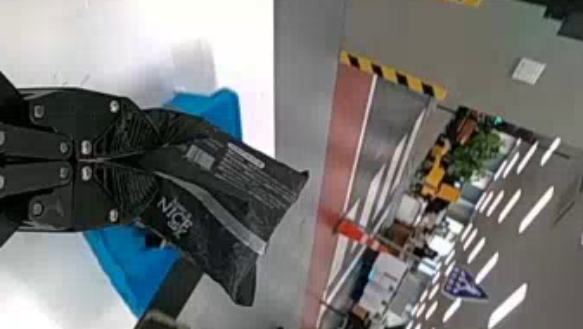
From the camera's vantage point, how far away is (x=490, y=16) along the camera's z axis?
2.057m

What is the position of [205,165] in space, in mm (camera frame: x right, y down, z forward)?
(-73, 1, 312)

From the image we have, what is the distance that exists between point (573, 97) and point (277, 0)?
1.669m

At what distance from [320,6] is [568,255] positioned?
4.381 meters

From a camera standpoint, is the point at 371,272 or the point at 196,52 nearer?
the point at 196,52

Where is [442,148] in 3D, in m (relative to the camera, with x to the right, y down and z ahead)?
(4.004, -0.443, 10.131)

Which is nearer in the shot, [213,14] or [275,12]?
[213,14]

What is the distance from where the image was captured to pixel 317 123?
119.00 inches

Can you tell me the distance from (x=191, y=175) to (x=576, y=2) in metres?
1.441

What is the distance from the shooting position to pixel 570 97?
2.065 metres

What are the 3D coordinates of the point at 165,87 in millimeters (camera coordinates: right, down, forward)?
(-161, -98, 469)

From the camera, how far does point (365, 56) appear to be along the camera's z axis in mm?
2608

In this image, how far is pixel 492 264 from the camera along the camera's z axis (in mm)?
6577

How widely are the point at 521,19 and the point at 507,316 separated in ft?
14.619

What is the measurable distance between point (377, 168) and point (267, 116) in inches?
201.03

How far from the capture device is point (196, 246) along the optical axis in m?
0.315

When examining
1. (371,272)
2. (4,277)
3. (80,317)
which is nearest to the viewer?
(4,277)

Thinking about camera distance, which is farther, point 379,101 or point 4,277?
point 379,101

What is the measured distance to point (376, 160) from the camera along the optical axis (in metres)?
5.328

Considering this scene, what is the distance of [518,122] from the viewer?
2289 millimetres

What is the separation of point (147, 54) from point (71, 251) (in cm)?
25.9

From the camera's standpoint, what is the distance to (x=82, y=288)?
491mm

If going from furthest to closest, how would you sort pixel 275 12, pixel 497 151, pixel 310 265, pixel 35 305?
1. pixel 497 151
2. pixel 310 265
3. pixel 275 12
4. pixel 35 305
